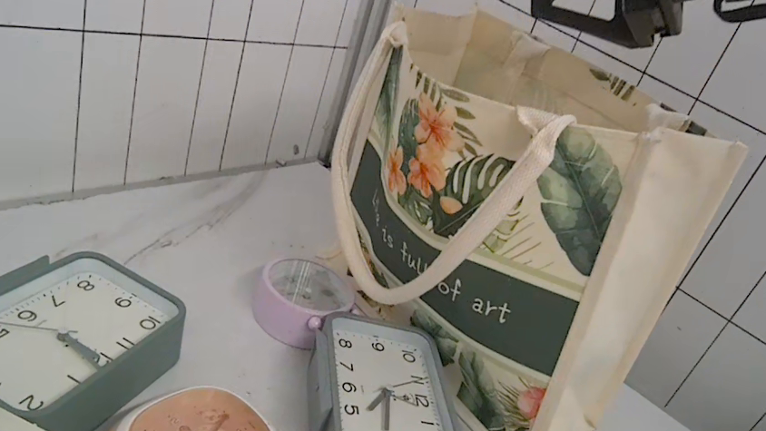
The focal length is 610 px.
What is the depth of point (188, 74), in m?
0.651
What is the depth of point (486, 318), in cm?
47.2
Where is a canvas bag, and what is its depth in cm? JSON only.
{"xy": [537, 232], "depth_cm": 42.5}
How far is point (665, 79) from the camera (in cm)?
63.1
